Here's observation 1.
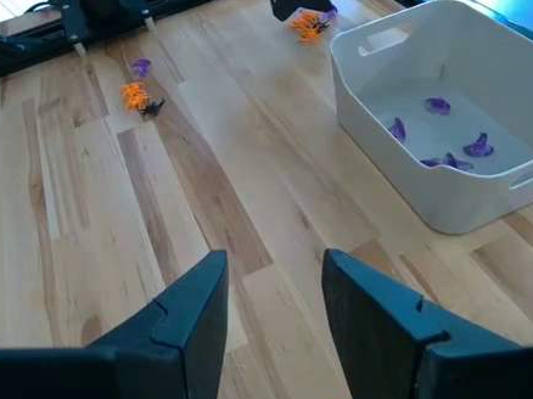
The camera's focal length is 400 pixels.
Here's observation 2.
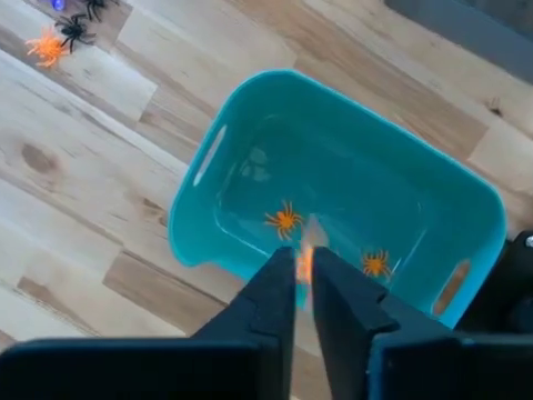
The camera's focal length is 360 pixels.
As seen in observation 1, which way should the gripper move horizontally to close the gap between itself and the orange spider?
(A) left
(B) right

A

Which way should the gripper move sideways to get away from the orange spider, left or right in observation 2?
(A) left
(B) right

B

